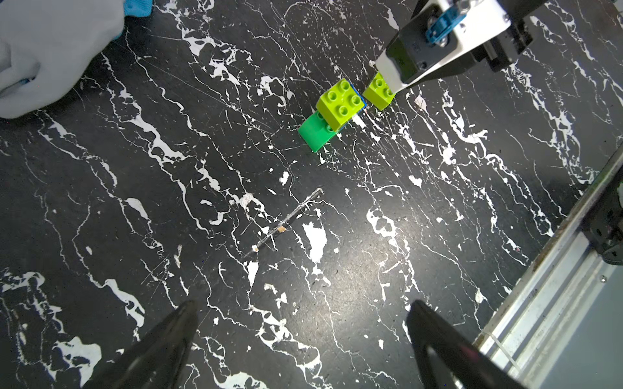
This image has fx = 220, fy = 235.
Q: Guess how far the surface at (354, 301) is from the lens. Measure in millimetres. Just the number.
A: 245
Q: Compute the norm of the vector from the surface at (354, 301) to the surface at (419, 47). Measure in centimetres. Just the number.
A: 23.0
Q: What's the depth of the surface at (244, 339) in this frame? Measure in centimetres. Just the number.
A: 22.1
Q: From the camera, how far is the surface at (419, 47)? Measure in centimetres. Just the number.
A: 14.8
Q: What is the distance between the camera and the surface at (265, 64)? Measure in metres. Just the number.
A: 0.252
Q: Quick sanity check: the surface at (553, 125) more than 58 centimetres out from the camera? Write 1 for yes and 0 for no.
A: 0
